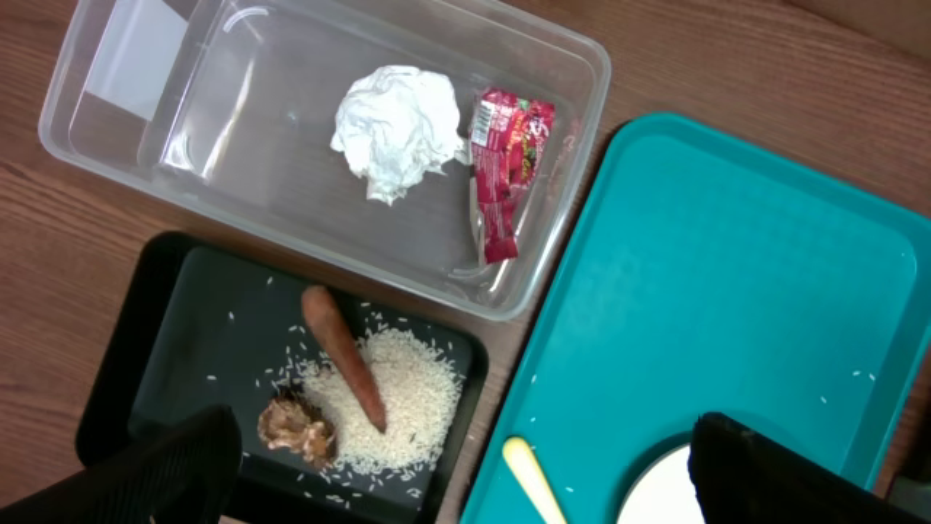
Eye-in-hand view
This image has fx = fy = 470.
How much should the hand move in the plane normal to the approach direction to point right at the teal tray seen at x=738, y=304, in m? 0.228 to the right, 0.134 down
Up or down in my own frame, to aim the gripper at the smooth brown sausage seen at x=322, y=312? down
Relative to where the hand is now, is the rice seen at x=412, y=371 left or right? left
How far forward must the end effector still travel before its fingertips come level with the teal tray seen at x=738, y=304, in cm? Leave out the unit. 27.1
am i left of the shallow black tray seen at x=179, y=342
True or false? false
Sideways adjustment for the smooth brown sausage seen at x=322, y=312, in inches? 4.4 to the left
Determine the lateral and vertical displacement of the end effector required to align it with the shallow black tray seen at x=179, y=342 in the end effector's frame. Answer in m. 0.234 to the left, 0.153 down
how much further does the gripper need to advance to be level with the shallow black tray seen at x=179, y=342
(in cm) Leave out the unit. 24.3
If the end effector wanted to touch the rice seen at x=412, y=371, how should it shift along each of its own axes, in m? 0.045 to the left, 0.176 down, 0.235 forward
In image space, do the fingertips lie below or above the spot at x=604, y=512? above
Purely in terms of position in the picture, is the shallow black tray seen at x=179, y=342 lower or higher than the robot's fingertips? higher
